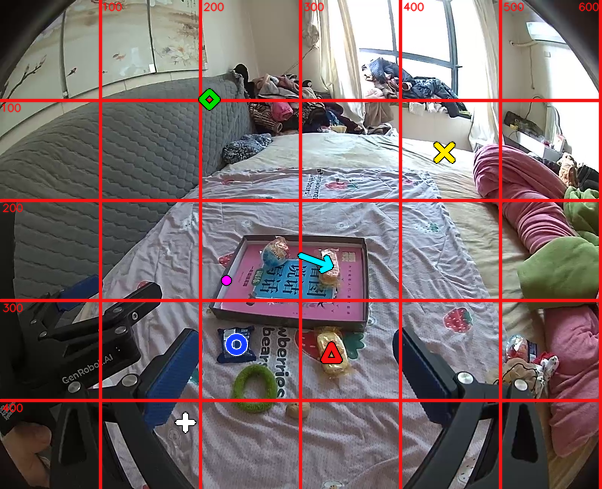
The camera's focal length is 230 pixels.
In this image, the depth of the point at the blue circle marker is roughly 38.2 centimetres.
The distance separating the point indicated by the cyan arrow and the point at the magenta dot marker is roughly 23.2 centimetres.
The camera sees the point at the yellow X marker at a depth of 111.8 centimetres.
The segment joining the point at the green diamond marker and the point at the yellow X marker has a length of 149.7 centimetres.
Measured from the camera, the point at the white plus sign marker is 27.8 centimetres away.
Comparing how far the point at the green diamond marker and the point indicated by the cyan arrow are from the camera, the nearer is the point indicated by the cyan arrow.
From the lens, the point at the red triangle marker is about 34.5 centimetres away.
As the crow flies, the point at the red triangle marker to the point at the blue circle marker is 16.7 centimetres.
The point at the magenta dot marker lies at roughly 50.1 centimetres from the camera.
